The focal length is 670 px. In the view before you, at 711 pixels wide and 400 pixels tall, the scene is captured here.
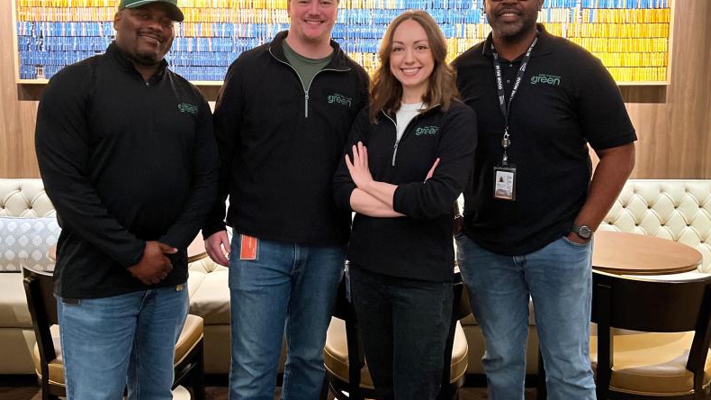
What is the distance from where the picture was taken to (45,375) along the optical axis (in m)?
2.64

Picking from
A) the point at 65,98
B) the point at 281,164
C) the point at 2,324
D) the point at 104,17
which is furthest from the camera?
the point at 104,17

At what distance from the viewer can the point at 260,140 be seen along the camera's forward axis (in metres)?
2.23

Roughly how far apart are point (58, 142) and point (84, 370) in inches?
26.2

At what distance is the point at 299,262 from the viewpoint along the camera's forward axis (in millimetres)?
2253

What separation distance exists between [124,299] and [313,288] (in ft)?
2.07

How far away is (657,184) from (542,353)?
2432 millimetres

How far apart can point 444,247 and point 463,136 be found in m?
0.35

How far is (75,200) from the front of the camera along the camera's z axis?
1863mm

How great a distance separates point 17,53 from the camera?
423 cm

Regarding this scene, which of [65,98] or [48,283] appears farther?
[48,283]

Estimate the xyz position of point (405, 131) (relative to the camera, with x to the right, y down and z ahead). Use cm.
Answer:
(16, -22, 209)

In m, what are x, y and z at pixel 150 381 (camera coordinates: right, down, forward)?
(-0.66, 0.58, 2.13)

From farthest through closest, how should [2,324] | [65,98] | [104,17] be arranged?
[104,17]
[2,324]
[65,98]

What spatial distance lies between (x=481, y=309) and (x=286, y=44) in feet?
3.77

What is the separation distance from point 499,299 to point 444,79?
2.54 ft

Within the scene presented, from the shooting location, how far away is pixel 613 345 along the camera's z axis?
2783 millimetres

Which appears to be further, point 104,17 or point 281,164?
point 104,17

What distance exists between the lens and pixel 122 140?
191cm

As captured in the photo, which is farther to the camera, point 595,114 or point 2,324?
point 2,324

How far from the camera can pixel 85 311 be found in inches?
76.4

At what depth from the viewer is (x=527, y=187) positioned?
2.18 metres

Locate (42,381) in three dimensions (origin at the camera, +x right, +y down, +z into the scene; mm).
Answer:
(-1255, 727, 2662)
